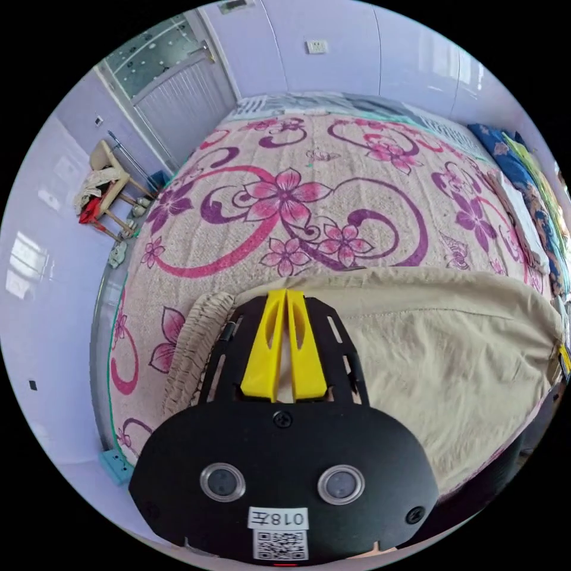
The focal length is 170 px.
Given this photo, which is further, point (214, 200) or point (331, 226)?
point (214, 200)

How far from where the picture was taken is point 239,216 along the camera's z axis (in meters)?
0.29

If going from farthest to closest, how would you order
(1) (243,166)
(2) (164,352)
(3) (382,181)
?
(1) (243,166) → (3) (382,181) → (2) (164,352)

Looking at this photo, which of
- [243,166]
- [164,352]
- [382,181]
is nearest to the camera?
[164,352]

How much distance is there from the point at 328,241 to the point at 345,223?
4.9 cm

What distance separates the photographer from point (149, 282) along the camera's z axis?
272 millimetres

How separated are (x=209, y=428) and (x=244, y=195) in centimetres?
36.9

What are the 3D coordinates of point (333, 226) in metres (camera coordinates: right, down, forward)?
(0.077, -0.107, 0.263)

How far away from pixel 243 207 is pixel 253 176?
9.9cm

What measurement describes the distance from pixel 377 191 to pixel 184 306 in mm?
424

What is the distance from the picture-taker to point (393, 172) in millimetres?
285

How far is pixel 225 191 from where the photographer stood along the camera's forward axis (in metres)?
0.32

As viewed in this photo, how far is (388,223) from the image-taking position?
25.2 centimetres

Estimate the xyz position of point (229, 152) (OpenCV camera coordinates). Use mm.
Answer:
(-175, -416, 384)

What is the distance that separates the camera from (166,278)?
0.888 feet

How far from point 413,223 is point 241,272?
32.6 centimetres

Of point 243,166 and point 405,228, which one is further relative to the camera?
point 243,166

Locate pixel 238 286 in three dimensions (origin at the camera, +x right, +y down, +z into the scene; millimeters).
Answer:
(-75, -6, 252)

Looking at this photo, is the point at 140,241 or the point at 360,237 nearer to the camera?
the point at 360,237

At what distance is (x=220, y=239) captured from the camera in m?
0.28

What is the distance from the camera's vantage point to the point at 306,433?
42 mm

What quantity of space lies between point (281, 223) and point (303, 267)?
0.09 meters

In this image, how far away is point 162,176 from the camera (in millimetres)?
1292
